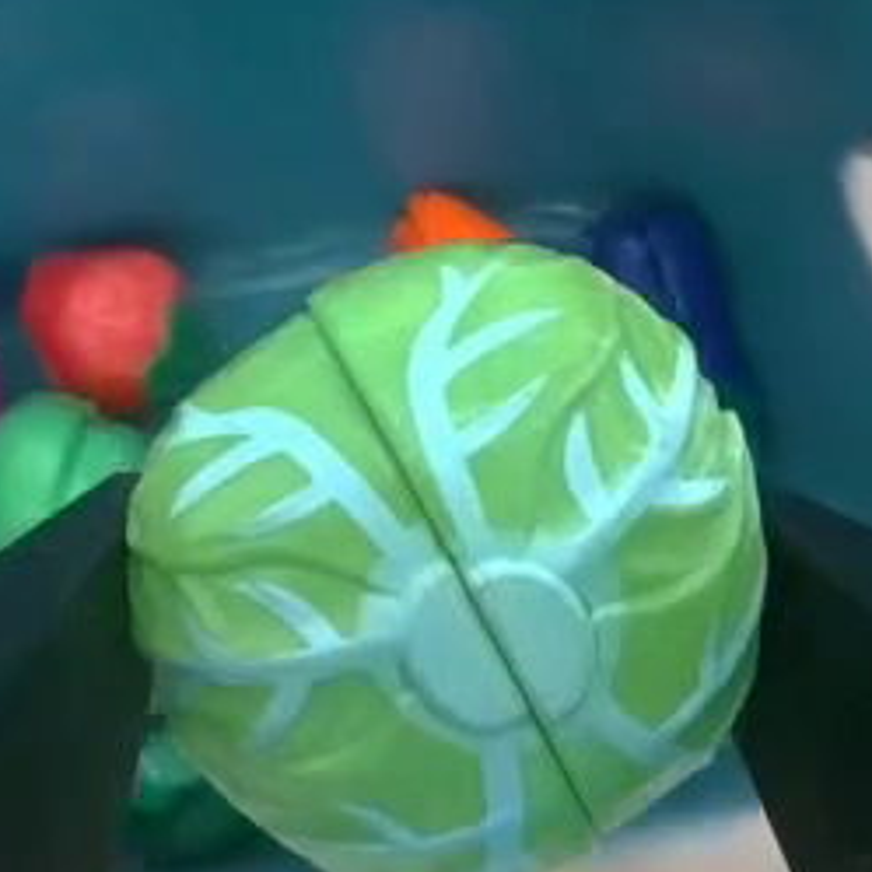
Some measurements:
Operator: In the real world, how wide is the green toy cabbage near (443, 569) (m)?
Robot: ~0.049 metres
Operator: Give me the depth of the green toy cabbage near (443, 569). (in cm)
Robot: ~7.9 centimetres
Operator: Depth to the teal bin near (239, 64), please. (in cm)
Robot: ~27.3 centimetres
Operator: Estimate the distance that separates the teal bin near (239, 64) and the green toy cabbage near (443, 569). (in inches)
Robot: ~8.3 inches
